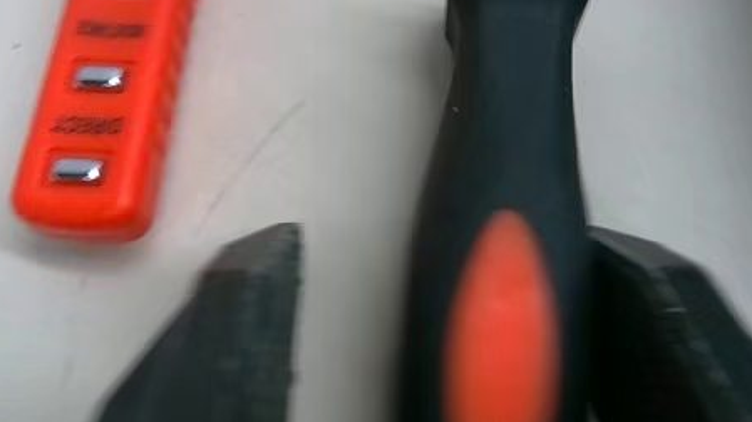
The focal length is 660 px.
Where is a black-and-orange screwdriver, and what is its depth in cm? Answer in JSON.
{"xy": [496, 315], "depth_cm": 8.3}
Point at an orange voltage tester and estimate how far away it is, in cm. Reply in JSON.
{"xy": [119, 32], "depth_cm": 10.6}
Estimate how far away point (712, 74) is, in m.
0.117
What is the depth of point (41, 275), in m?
0.103
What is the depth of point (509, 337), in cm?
8.2
